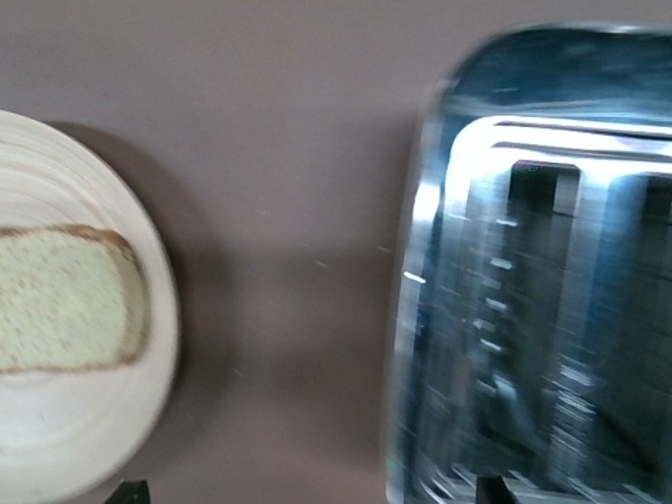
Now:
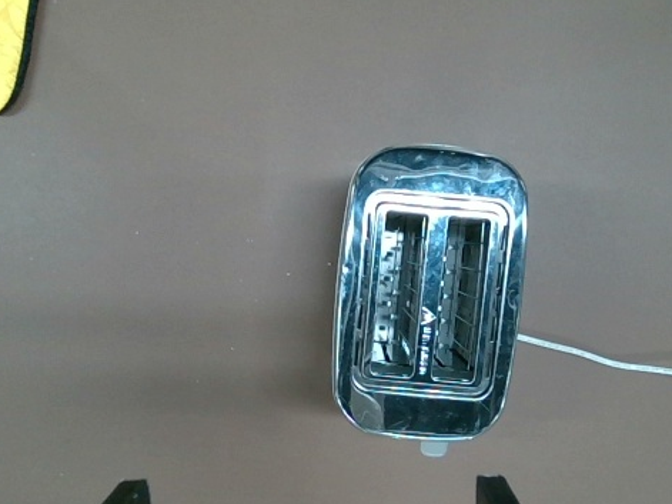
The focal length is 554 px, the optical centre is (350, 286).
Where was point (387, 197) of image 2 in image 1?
[498, 134]
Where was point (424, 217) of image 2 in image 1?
[575, 174]
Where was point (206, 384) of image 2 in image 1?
[201, 420]
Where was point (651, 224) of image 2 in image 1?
out of view
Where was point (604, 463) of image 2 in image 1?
out of view
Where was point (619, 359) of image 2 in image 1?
out of view
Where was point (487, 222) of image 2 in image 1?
out of view
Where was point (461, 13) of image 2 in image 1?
out of view
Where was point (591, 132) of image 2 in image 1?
out of view
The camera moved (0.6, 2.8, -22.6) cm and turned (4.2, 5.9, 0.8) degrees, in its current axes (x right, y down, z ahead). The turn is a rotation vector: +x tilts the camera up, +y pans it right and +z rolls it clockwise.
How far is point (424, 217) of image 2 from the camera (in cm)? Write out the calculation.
Match in image 1: (575, 174)
Lens distortion: small
With the camera's turn undone = (575, 174) rotated by (-4.2, -5.9, -0.8) degrees = (508, 216)
Shift in x = 508 - 424 = 84 px
Pixels from centre = 508 - 350 = 158 px
Depth = (focal length * move right - pixels from centre * move ahead) / shift = (554 * 0.6 - 158 * (-22.6)) / 84 = (332.4 - (-3570.8)) / 84 = 3903.2 / 84 = 46.5 cm
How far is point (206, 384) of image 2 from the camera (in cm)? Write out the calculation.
Match in image 1: (201, 420)
Lens distortion: small
With the camera's turn undone = (201, 420) rotated by (-4.2, -5.9, -0.8) degrees = (136, 472)
Shift in y = 472 - 384 = 88 px
Pixels from centre = 472 - 286 = 186 px
Depth = (focal length * move down - pixels from centre * move ahead) / shift = (554 * 2.8 - 186 * (-22.6)) / 88 = (1551.2 - (-4203.6)) / 88 = 5754.8 / 88 = 65.4 cm
